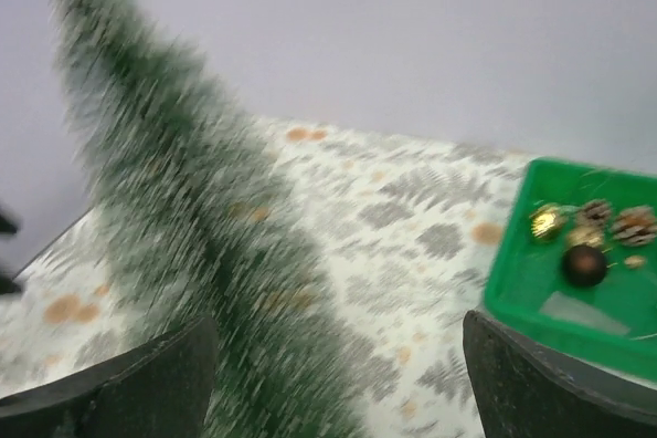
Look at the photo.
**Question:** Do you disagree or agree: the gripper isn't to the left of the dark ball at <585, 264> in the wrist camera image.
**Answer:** Disagree

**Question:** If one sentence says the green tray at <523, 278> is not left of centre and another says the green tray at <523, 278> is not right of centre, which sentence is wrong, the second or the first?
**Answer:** The second

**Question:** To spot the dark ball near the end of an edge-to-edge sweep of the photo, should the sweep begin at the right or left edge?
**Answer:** Left

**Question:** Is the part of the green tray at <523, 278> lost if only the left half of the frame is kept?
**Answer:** Yes

